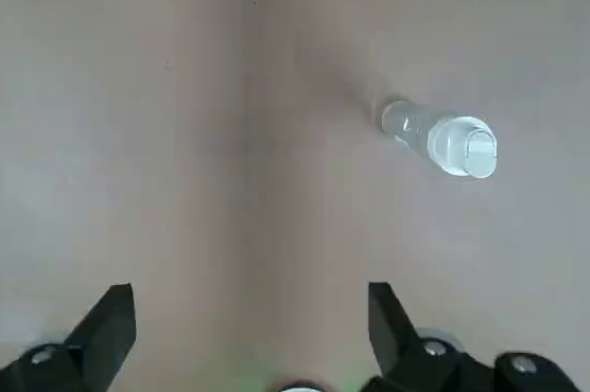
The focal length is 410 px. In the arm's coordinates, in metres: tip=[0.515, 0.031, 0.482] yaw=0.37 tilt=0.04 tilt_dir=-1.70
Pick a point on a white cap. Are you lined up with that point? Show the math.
White cap: at (461, 143)
Spot straight below the gripper: (278, 131)
Error right in the image ≈ 0.176 m
Error up in the image ≈ 0.017 m (as if seen from straight overhead; perspective puts the point's pixel below the landing spot)
Image right, in the arm's axes = (cos(yaw), sin(yaw)) = (cos(0.37), sin(0.37)) = (0.932, 0.362)
Image up, in the arm's axes = (-sin(yaw), cos(yaw)) = (-0.362, 0.932)
Move = error right · image right + error up · image up = 0.176 · (0.932, 0.362) + 0.017 · (-0.362, 0.932) = (0.158, 0.080) m
Target = tip + move = (0.515, 0.031) + (0.158, 0.080) = (0.673, 0.111) m
Distance to move = √(0.158² + 0.080²) = 0.177 m
Lined up (within 0.02 m)? 0.177 ≥ 0.02, so no
